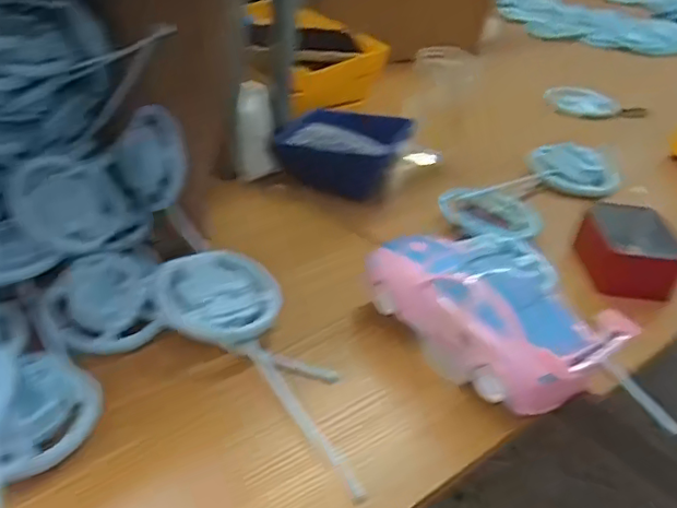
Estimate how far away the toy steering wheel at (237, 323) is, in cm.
50.4
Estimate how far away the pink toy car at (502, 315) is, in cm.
48.7
